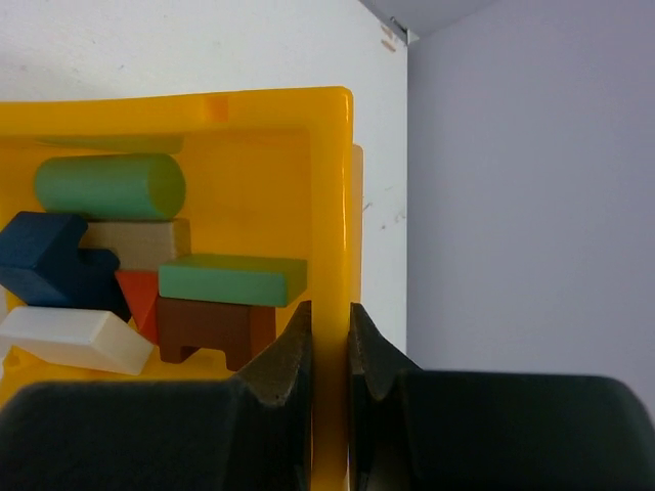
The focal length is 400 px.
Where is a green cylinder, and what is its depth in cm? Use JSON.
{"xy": [110, 186], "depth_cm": 14.6}
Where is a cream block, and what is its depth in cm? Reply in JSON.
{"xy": [72, 340], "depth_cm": 13.5}
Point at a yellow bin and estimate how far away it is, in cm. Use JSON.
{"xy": [333, 205], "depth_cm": 10.5}
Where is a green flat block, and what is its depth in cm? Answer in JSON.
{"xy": [233, 279], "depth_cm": 14.2}
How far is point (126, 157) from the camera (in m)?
0.15
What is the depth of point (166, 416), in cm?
3.3
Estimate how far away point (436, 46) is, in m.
0.53
